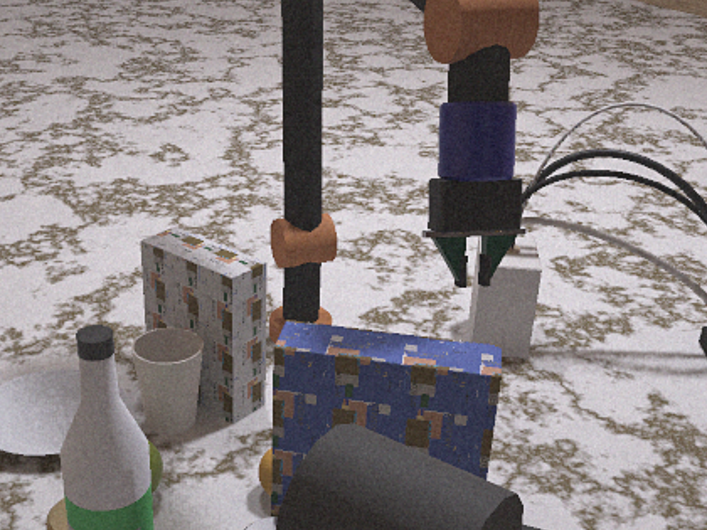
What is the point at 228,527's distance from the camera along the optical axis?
3.163 ft

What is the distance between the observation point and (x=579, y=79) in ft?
9.240

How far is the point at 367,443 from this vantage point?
1.407 ft

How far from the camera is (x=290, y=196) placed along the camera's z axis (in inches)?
48.42

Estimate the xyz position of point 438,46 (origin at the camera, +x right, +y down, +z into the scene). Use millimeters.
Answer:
(73, -191, 815)

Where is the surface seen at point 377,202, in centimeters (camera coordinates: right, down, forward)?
(4.7, -12.4, 184.0)

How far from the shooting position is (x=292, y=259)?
1.242 metres

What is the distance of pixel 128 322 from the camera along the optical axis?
135.1 centimetres

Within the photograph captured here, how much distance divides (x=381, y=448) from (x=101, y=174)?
5.306 ft

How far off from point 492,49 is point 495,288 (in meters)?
0.528

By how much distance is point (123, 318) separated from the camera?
53.52 inches

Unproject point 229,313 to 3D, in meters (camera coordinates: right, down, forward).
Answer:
(-0.145, 0.057, 1.067)

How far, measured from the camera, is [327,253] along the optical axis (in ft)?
4.132

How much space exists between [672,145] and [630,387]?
115.3 centimetres

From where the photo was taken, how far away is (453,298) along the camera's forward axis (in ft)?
4.846
